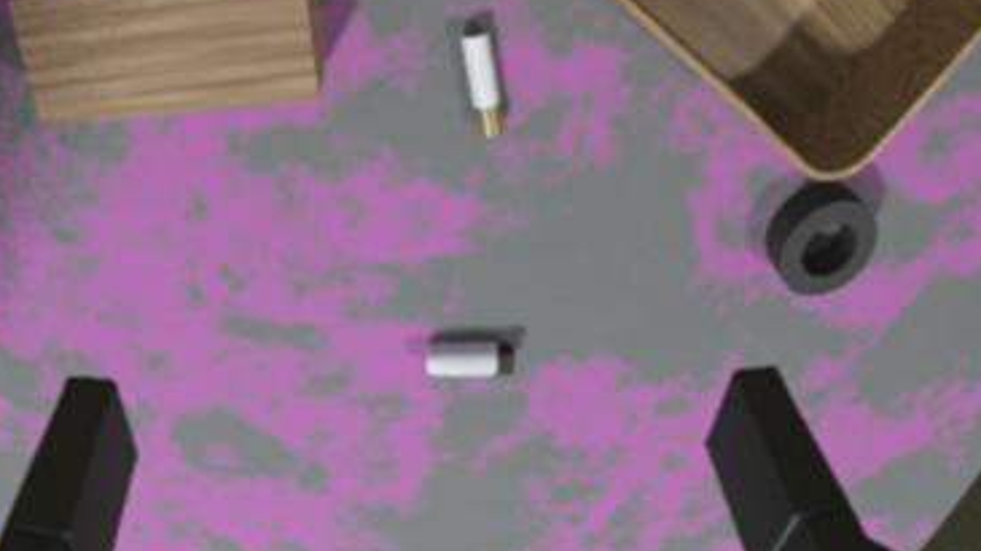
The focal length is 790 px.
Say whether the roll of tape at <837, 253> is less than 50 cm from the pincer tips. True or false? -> true
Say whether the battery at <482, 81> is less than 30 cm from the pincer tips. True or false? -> true
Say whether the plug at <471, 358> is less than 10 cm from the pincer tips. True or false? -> false
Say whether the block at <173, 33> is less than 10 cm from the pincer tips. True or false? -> false
